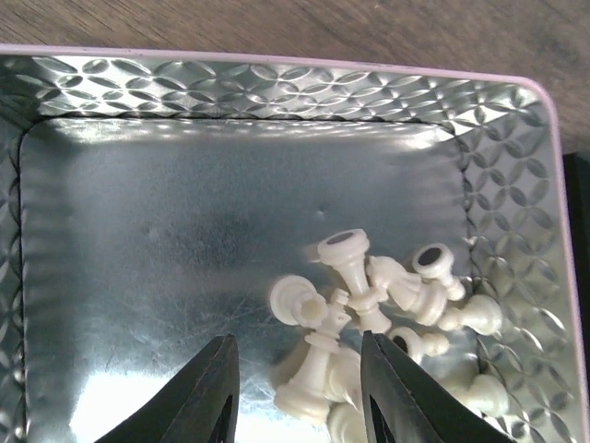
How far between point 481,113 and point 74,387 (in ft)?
0.577

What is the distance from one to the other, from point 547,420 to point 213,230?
0.135 meters

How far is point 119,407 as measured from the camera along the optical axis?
0.402ft

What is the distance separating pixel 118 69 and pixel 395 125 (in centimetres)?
10.5

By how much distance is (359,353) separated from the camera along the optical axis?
0.144 metres

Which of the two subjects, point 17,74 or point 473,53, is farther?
point 473,53

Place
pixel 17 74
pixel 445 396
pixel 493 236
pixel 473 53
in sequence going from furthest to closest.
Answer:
pixel 473 53 → pixel 493 236 → pixel 17 74 → pixel 445 396

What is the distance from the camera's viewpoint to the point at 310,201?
14.3cm

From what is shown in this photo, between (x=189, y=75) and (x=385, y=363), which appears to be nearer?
(x=385, y=363)

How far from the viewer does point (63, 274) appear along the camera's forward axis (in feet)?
0.398

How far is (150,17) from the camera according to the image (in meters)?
0.136

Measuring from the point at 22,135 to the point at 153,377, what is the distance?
0.093 meters

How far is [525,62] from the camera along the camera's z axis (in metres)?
0.177

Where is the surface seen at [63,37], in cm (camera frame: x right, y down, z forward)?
(-8.5, -6.7, 12.8)

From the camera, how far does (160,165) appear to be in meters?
0.131

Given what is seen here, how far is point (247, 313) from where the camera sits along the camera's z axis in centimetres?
13.5

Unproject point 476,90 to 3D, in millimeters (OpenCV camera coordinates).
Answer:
(60, -45, 121)

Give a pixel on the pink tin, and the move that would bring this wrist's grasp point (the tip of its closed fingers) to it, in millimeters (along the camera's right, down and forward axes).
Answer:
(277, 69), offset (-7, -78, 5)
